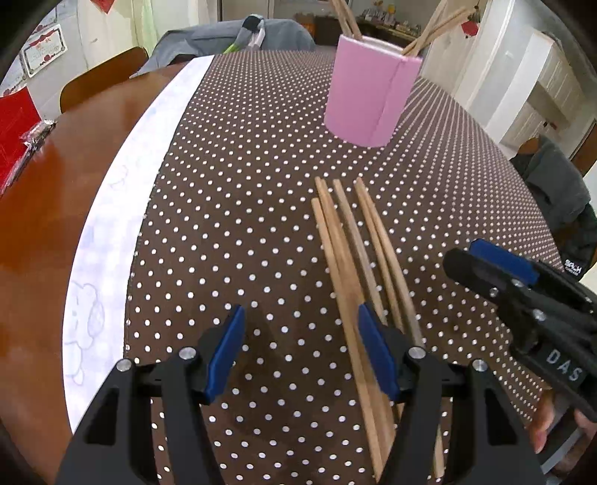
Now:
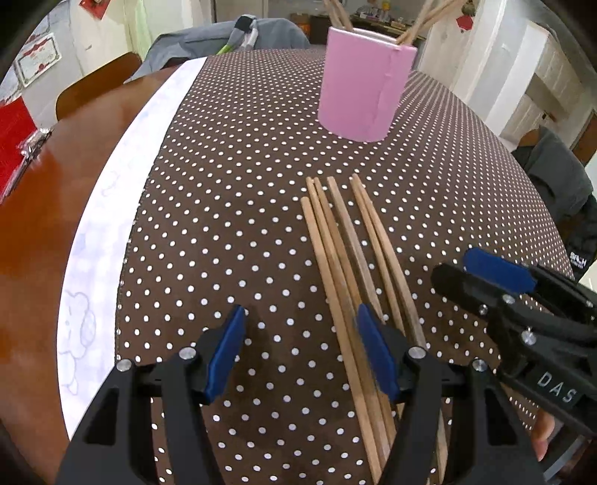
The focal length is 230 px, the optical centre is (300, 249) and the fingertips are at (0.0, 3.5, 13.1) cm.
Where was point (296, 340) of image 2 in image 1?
[302, 331]
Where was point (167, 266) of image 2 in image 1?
[179, 259]
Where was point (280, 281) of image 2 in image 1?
[287, 276]
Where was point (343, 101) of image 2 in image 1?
[350, 107]
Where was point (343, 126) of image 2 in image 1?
[348, 131]
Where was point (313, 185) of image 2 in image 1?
[321, 186]
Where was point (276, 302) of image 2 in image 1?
[284, 295]
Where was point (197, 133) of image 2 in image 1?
[206, 132]
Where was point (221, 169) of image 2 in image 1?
[231, 168]
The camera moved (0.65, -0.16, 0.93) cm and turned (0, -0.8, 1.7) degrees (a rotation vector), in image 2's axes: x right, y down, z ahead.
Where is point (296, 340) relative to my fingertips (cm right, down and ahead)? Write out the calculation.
In image 1: (302, 331)
Lens distortion: small
Corrected for the turn = (302, 331) rotated by (0, 0.8, -1.7) degrees = (308, 331)
Disparity in x = 308 − 296 = 12 px
Pixels from centre = 308 − 300 = 8 px
Depth = (focal length × move right − pixels from centre × move ahead) / disparity = (230 × 0.65 − 8 × 0.93) / 12 = (149.5 − 7.44) / 12 = 142.06 / 12 = 11.8 cm
Right of the camera ≈ -0.3 cm
Down from the camera ≈ 5.0 cm
From the fingertips = (right, down, depth) − fingertips = (-0.3, 5.0, 11.8) − (0.0, 3.5, 13.1) = (-0.3, 1.5, -1.3) cm
Would the fingertips close on that exact spot? maybe
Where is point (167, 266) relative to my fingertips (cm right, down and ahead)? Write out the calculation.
In image 1: (179, 259)
Lens distortion: too large to triangulate
Depth by eye ≈ 12.9 cm
Right of the camera ≈ -8.5 cm
Down from the camera ≈ 1.1 cm
From the fingertips = (right, down, depth) − fingertips = (-8.5, 1.1, 12.9) − (0.0, 3.5, 13.1) = (-8.5, -2.4, -0.2) cm
Would the fingertips close on that exact spot? no
